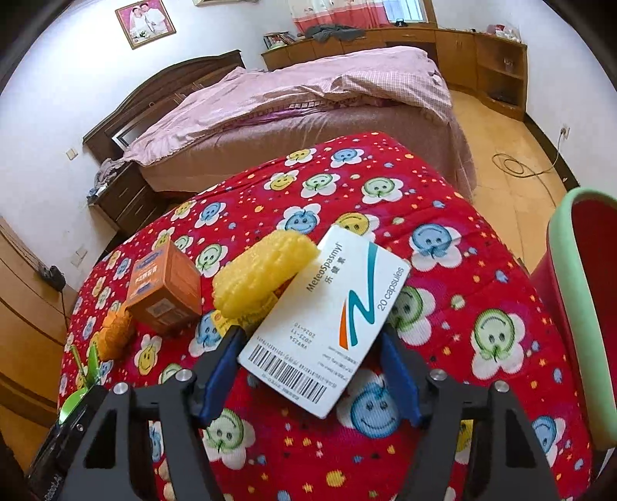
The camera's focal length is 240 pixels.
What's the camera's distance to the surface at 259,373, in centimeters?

10 cm.

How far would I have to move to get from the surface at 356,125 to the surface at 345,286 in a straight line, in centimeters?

67 cm.

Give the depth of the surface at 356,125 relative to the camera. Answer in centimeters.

61 cm.

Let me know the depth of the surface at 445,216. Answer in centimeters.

15 cm.

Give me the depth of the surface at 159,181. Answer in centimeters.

131 cm.

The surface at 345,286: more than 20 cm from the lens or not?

No.

